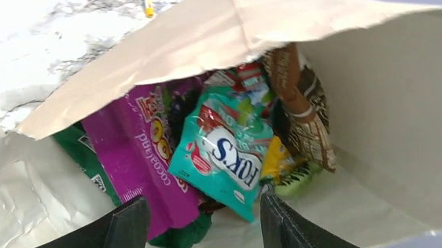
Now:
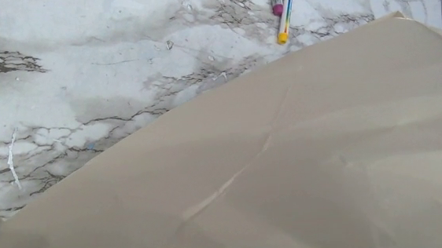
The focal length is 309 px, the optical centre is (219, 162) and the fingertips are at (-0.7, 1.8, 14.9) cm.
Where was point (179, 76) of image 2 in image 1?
[75, 58]
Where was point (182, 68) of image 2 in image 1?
[75, 52]
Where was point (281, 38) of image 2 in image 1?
[148, 12]
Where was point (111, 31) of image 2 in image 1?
[5, 33]
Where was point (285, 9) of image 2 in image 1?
out of view
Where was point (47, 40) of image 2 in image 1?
out of view
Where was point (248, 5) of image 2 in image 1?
out of view
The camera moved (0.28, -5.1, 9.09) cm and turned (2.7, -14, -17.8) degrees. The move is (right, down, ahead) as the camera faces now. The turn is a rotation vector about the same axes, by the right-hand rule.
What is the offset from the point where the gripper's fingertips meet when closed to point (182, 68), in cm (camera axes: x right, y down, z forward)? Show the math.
In image 1: (75, 52)
Lens distortion: small, but the parallax is too slight for a reliable depth
Depth by eye: about 27.6 cm
Right of the camera = (x - centre x) * depth / focal length = (182 - 219) * 27.6 / 309 = -3.3 cm
Down from the camera = (y - centre y) * depth / focal length = (68 - 162) * 27.6 / 309 = -8.4 cm
Offset = (right, down, depth) - fingertips = (-3.3, -8.4, 27.6) - (-0.7, 1.8, 14.9) = (-2.6, -10.2, 12.7) cm
Would closing now pinch that exact spot? no
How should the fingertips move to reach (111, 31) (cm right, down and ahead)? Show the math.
In image 1: (5, 33)
Lens distortion: small
Without the rotation = (5, 33) rotated by (-2.7, 14, 17.8) degrees = (143, 22)
Parallax in x = 143 - 111 = 32 px
Pixels from centre = 143 - 219 = -76 px
Depth = (focal length * move right - pixels from centre * move ahead) / parallax = (309 * 0.28 - (-76) * 9.09) / 32 = (86.52 - (-690.84)) / 32 = 777.36 / 32 = 24.3 cm
Right of the camera = (x - centre x) * depth / focal length = (111 - 219) * 24.3 / 309 = -8.5 cm
Down from the camera = (y - centre y) * depth / focal length = (31 - 162) * 24.3 / 309 = -10.3 cm
Offset = (right, down, depth) - fingertips = (-8.5, -10.3, 24.3) - (-0.7, 1.8, 14.9) = (-7.8, -12.1, 9.4) cm
Would closing now pinch that exact spot? no
